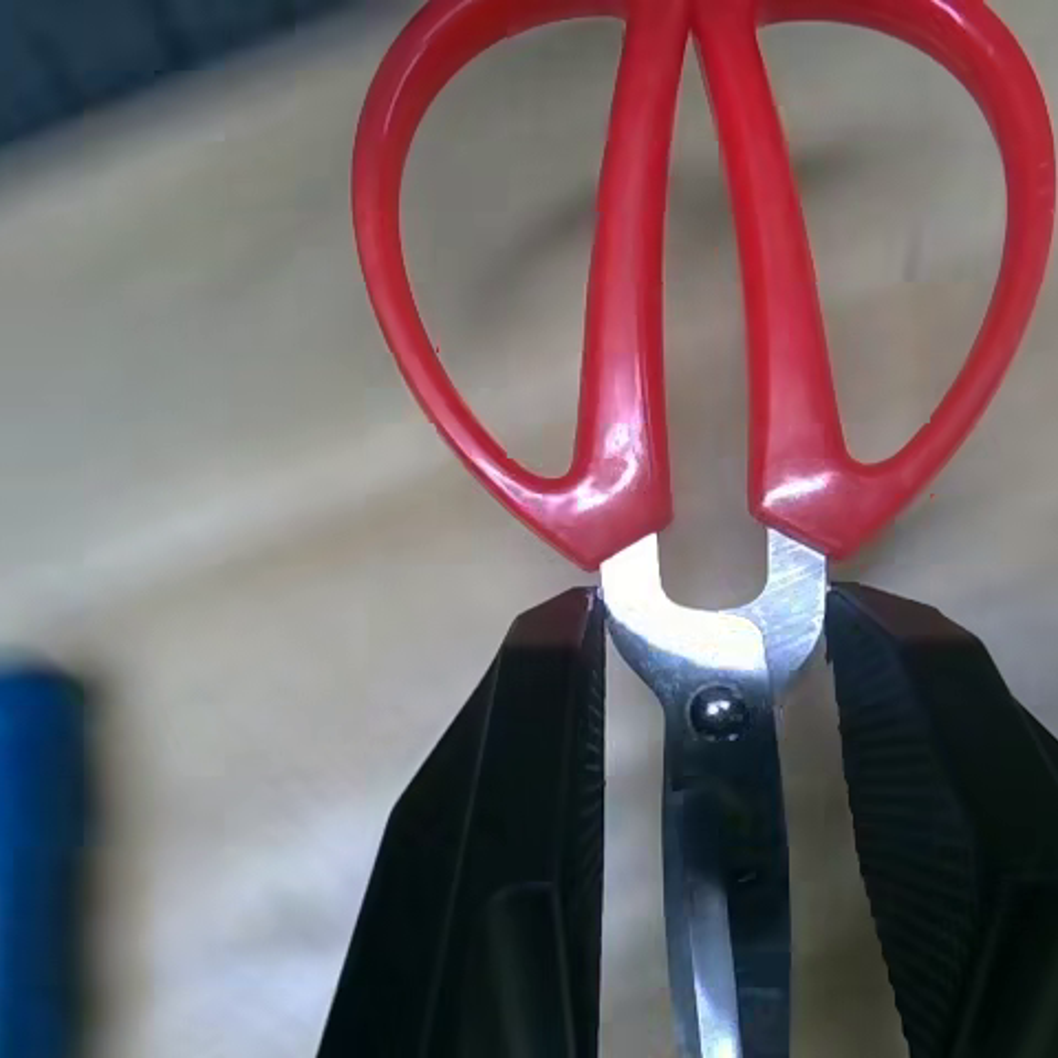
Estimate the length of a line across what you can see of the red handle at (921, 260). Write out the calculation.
Actual span ≈ 3.5 cm
Edges: (743, 282), (1047, 246)
Apparent span = √((1047 − 743)² + (282 − 246)²) = 306 px
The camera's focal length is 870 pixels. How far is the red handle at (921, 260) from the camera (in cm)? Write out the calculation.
Distance from the camera = focal length × actual span ÷ apparent span = 870 × 3.5 ÷ 306 = 10.0 cm
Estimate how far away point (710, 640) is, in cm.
9.2
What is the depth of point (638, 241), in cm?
9.2
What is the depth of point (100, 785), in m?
0.155
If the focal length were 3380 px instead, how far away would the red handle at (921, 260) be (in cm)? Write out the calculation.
Distance from the camera = focal length × actual span ÷ apparent span = 3380 × 3.5 ÷ 306 = 38.7 cm
